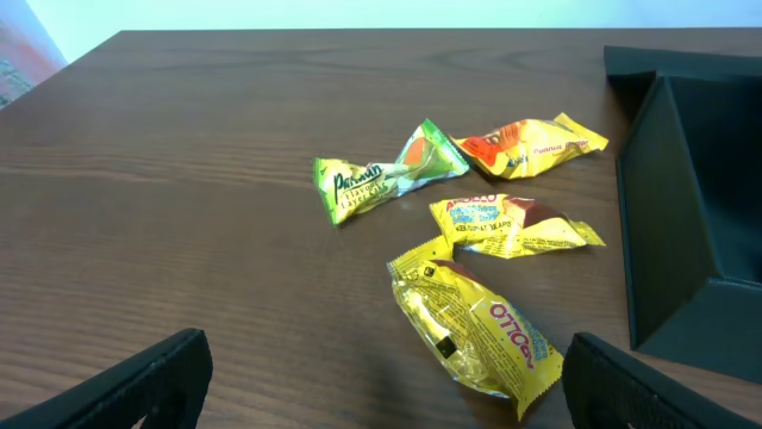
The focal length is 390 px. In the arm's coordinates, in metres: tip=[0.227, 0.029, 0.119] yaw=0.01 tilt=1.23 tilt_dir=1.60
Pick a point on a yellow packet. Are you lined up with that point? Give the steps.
Yellow packet: at (476, 328)
Going straight down, the gripper lands: below the image
Offset right in the image ≈ 0.045 m
Offset up in the image ≈ 0.060 m
Image right, in the arm's axes = (cos(yaw), sin(yaw)) = (cos(0.01), sin(0.01)) = (1.000, 0.010)
Image up, in the arm's axes = (-sin(yaw), cos(yaw)) = (-0.010, 1.000)
Move = offset right × image right + offset up × image up = 0.045 × (1.000, 0.010) + 0.060 × (-0.010, 1.000) = (0.044, 0.060) m
New position = tip + move = (0.227, 0.029) + (0.044, 0.060) = (0.271, 0.089) m
Length of the move = √(0.044² + 0.060²) = 0.074 m
Lined up (within 0.02 m)? 0.074 ≥ 0.02, so no
